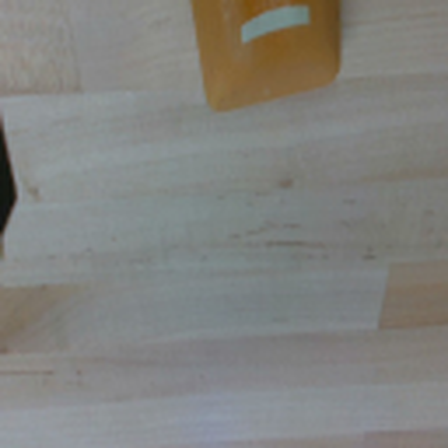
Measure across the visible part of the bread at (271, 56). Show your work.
Physical size ~ 4.4 cm
Endpoints: (201, 56), (337, 56)
Size in pixels = 337 - 201 = 136 px
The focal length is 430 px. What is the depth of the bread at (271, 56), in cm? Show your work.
Depth = focal length * physical size / size in pixels = 430 * 4.4 / 136 = 13.9 cm
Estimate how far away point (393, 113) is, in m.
0.172
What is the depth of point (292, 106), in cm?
16.9
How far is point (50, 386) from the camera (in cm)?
24.1
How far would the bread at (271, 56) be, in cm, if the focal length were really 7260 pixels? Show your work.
Depth = focal length * physical size / size in pixels = 7260 * 4.4 / 136 = 234.9 cm
